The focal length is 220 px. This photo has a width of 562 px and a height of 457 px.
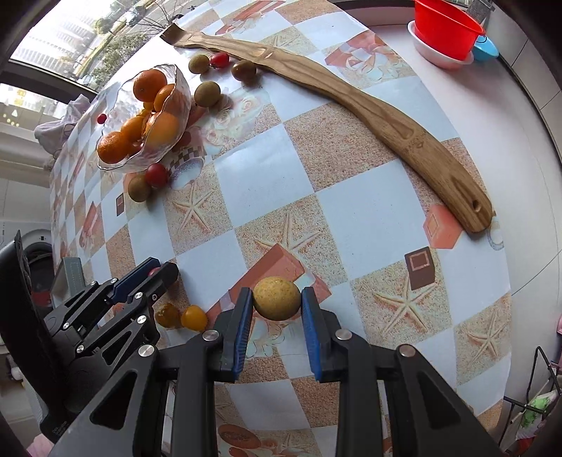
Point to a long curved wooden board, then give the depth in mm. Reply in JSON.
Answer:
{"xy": [386, 119], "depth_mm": 117}

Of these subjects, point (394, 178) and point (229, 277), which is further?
point (229, 277)

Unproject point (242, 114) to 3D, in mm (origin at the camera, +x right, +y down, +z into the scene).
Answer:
(-29, -109, 164)

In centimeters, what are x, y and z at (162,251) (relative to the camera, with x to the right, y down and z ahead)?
(-10.9, 1.1, 18.8)

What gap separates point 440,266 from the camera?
0.12m

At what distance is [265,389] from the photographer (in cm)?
15.4

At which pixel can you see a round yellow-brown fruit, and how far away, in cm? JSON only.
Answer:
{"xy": [277, 298], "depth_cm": 10.5}

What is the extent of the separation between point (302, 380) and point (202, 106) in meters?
0.26

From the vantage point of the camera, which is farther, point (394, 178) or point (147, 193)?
point (147, 193)

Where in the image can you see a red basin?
[444,30]

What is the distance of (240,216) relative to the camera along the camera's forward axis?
0.533ft

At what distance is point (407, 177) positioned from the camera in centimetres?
12.4

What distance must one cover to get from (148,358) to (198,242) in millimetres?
124

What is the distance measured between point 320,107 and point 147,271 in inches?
7.98

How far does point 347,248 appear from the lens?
138 millimetres

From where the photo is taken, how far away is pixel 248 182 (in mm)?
161

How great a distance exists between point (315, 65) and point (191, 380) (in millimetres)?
211

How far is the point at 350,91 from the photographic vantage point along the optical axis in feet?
0.41

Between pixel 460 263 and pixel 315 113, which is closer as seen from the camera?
pixel 460 263

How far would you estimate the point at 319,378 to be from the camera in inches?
2.53
